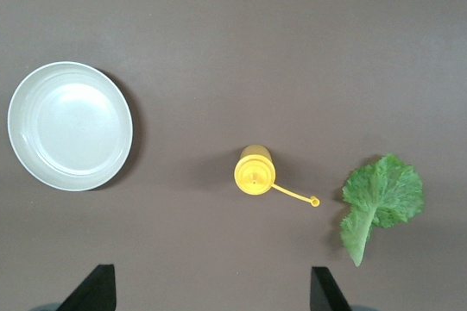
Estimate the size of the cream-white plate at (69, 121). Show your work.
Real span ≈ 19.8 cm
Opposite edges: (70, 62), (70, 189)
Span in pixels = 189 − 62 = 127 px
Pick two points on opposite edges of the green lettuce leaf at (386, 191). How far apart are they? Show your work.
Real span ≈ 14.5 cm
Opposite edges: (341, 231), (414, 168)
Span in pixels = √((414 − 341)² + (231 − 168)²) = 96 px
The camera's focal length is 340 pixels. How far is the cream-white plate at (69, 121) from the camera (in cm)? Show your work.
Distance = focal length × real span ÷ span in pixels = 340 × 19.8 ÷ 127 = 53.0 cm
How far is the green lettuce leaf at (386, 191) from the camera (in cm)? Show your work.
Distance = focal length × real span ÷ span in pixels = 340 × 14.5 ÷ 96 = 51.4 cm
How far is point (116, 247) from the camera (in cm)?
55.7
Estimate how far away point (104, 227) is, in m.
0.554
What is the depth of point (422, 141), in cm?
50.4
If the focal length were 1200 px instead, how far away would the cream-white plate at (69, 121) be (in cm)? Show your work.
Distance = focal length × real span ÷ span in pixels = 1200 × 19.8 ÷ 127 = 187.1 cm
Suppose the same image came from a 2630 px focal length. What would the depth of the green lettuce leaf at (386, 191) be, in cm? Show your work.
Distance = focal length × real span ÷ span in pixels = 2630 × 14.5 ÷ 96 = 397.2 cm
